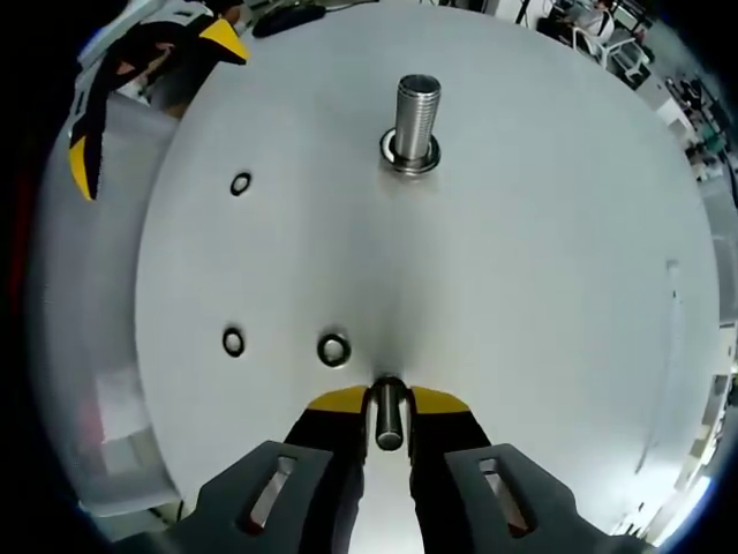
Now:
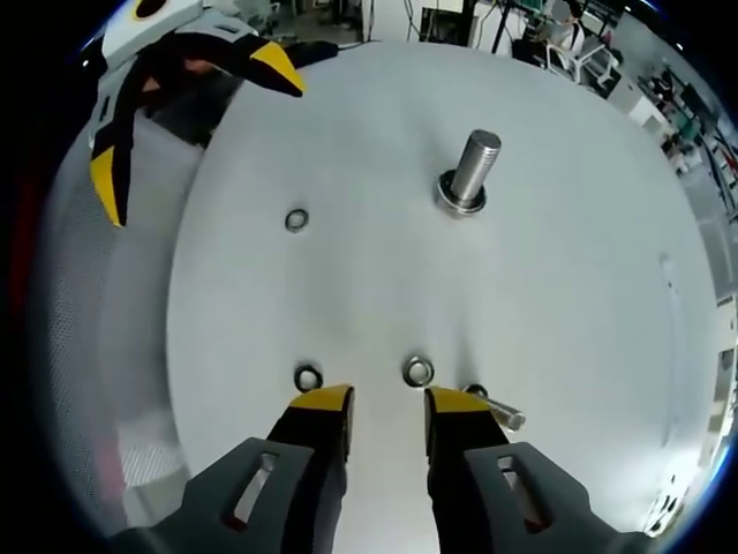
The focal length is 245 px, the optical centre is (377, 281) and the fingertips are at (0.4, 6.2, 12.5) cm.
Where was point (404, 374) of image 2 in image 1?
[319, 350]
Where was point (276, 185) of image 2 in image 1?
[230, 152]
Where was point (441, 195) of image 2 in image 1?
[386, 156]
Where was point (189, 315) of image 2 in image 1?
[153, 278]
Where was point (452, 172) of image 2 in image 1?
[395, 130]
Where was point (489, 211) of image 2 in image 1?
[443, 175]
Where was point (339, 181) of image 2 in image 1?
[286, 145]
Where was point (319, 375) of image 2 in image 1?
[242, 339]
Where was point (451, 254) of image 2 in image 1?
[388, 221]
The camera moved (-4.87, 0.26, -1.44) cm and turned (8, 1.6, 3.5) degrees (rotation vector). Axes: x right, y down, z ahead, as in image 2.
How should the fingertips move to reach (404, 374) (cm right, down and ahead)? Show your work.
In image 1: (319, 350)
Lens distortion: small
Corrected for the turn = (319, 350) rotated by (-8, -1.6, -3.5) degrees = (314, 393)
Shift in x = 314 − 404 = -90 px
Pixels from centre = 314 − 377 = -63 px
Depth = (focal length × move right − pixels from centre × move ahead) / shift = (245 × (-4.87) − (-63) × (-1.44)) / (-90) = (-1193.15 − 90.72) / (-90) = -1283.87 / (-90) = 14.3 cm
Right of the camera ≈ 1.7 cm
Down from the camera ≈ 5.7 cm
Offset = (right, down, depth) − fingertips = (1.7, 5.7, 14.3) − (0.4, 6.2, 12.5) = (1.3, -0.5, 1.8) cm
Between the fingers? no
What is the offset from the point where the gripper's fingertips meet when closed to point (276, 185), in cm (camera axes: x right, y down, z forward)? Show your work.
In image 1: (230, 152)
Lens distortion: too large to triangulate
Depth ≈ 18.0 cm
Right of the camera ≈ -8.4 cm
Down from the camera ≈ -8.0 cm
Offset = (right, down, depth) − fingertips = (-8.4, -8.0, 18.0) − (0.4, 6.2, 12.5) = (-8.8, -14.2, 5.5) cm
Between the fingers? no
